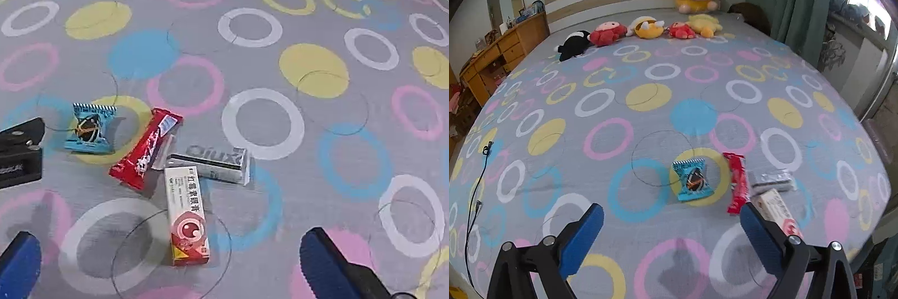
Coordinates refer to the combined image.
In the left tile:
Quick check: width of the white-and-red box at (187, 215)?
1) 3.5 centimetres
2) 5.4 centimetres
1
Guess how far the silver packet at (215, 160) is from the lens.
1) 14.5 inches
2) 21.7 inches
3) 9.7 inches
1
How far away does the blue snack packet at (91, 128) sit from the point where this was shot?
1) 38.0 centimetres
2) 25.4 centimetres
1
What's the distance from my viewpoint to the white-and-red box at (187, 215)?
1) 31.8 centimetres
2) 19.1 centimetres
1
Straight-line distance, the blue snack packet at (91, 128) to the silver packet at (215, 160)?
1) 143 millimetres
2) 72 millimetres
1
